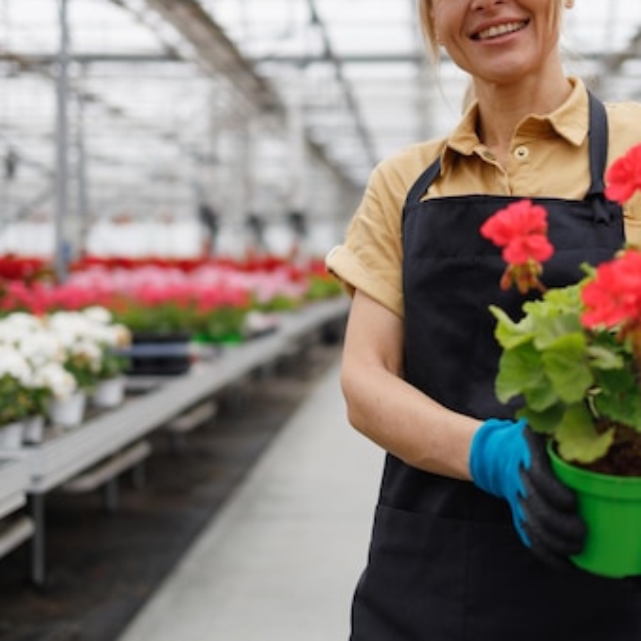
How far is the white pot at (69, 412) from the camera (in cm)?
354.7
